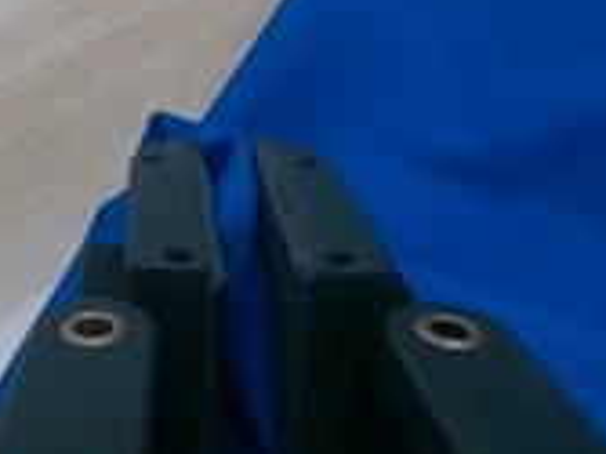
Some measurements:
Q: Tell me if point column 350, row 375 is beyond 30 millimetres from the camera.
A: Yes.
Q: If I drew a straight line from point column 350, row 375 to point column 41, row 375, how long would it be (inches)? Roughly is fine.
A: Approximately 1 inch.
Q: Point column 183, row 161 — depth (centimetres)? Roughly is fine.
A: Approximately 9 centimetres.
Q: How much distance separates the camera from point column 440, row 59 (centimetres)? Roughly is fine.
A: Approximately 13 centimetres.
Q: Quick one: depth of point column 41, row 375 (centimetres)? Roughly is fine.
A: Approximately 6 centimetres.
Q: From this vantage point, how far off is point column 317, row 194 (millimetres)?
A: Approximately 89 millimetres.
